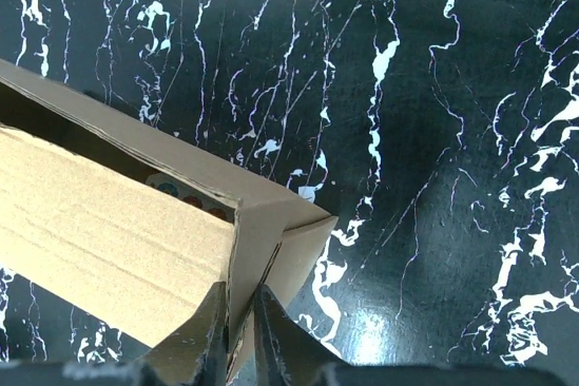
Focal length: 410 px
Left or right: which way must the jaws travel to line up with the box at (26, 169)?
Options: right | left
left

